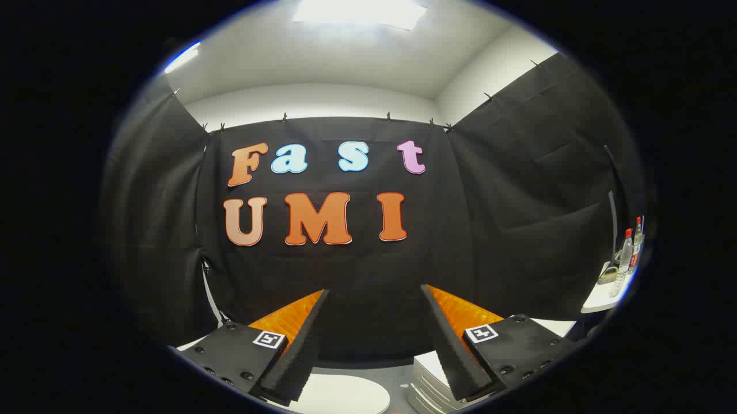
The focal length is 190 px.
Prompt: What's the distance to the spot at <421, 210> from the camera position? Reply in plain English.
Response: Somewhere near 119.2 centimetres.

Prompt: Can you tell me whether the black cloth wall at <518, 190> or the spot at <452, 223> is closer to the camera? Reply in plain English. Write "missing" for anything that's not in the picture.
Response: I'd say the black cloth wall at <518, 190>.

